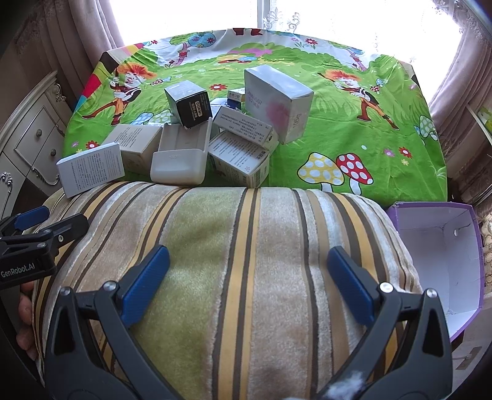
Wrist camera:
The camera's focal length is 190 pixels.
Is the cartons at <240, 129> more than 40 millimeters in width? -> No.
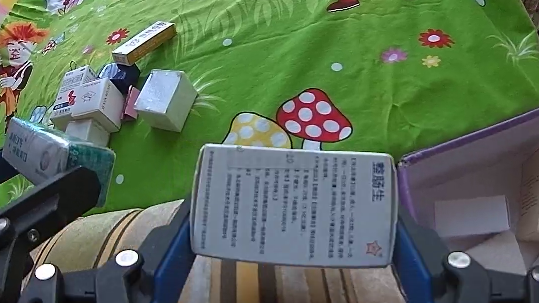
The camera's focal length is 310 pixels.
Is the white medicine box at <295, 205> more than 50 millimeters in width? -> No.
